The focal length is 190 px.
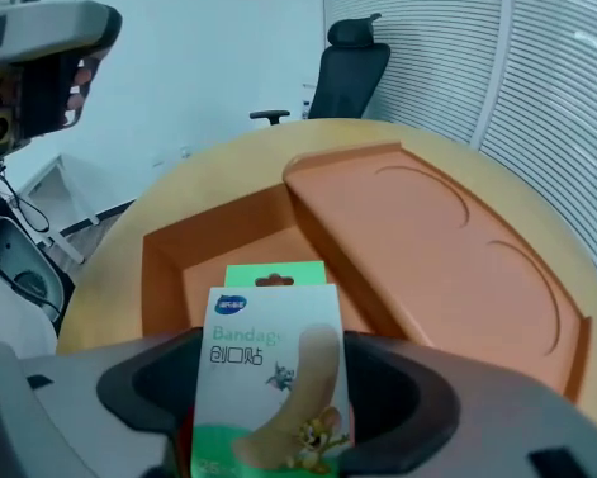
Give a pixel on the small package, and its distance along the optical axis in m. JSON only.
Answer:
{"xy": [269, 389], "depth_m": 0.067}

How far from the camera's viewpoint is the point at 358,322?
0.127 m

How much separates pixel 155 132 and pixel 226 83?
2.214 feet

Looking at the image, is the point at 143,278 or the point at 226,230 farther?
the point at 226,230

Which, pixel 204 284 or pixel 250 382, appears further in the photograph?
pixel 204 284

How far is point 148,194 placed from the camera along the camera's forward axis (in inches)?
10.48

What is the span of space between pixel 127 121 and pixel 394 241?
182.6 cm

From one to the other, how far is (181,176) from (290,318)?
1.082 ft

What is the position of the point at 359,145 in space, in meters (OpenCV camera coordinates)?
(0.061, -0.091, 0.175)

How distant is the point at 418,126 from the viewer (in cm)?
75.2

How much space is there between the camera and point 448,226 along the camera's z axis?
0.405ft

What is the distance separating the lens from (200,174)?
0.301 metres

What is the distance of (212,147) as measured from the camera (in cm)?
38.1

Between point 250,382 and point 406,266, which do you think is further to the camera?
point 406,266

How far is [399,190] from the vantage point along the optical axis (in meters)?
0.149

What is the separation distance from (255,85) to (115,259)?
1.623m

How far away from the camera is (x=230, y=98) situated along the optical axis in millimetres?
1232

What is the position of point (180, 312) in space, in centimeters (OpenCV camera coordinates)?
(-9.7, 6.2, 13.6)
